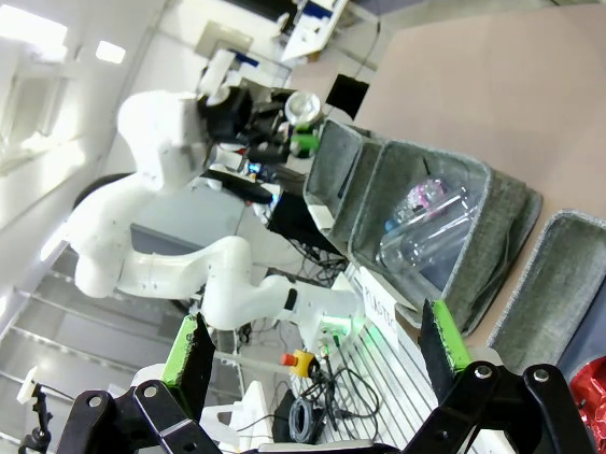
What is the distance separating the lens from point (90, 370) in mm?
3379

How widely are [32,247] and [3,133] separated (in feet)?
4.877

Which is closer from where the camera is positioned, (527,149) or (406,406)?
(527,149)

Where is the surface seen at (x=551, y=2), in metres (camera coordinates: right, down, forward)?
(0.422, -0.379, 0.491)

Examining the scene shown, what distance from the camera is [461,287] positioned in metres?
0.446

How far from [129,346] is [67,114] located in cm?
257.9

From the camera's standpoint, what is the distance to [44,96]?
2.895m

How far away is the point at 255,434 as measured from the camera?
1.094m

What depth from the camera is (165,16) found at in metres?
4.521

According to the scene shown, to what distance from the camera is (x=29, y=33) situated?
7.459ft

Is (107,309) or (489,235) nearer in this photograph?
(489,235)

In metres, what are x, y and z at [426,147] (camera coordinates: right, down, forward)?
(0.179, -0.114, 0.541)

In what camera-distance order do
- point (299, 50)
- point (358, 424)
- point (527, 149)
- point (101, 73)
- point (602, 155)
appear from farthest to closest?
1. point (101, 73)
2. point (299, 50)
3. point (358, 424)
4. point (527, 149)
5. point (602, 155)

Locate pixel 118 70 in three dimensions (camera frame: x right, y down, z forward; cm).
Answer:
(-229.2, -194.5, 425.2)

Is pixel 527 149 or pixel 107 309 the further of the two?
pixel 107 309

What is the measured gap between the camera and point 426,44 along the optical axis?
33.26 inches

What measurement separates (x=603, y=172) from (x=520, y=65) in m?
0.262

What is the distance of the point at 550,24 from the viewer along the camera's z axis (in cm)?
47.4

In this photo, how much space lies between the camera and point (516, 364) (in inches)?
14.78

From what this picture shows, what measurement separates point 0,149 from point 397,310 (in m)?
3.337

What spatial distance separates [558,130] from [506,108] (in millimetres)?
123

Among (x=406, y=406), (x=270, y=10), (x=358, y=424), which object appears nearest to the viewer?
(x=406, y=406)

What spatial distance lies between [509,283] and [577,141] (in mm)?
206
